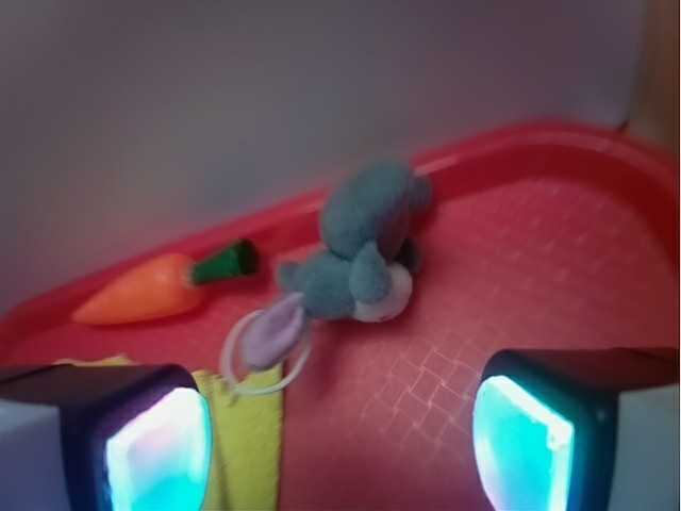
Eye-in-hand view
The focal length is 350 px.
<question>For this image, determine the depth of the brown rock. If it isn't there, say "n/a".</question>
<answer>n/a</answer>
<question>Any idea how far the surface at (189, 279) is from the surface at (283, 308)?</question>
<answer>About 7.2 centimetres apart.</answer>
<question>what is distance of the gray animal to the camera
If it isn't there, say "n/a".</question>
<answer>Roughly 11.5 centimetres from the viewpoint.</answer>
